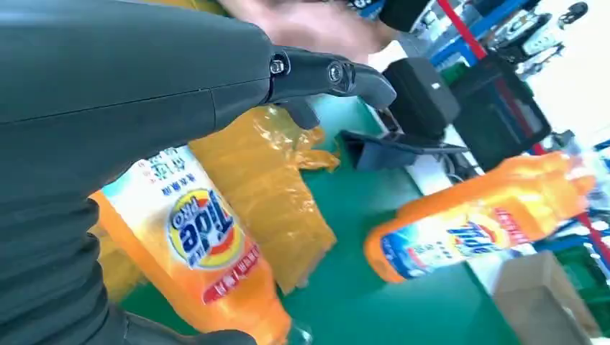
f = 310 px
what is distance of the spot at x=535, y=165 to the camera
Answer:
About 389 mm
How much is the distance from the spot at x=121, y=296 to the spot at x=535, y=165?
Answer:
About 472 mm
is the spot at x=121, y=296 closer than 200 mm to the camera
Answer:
No
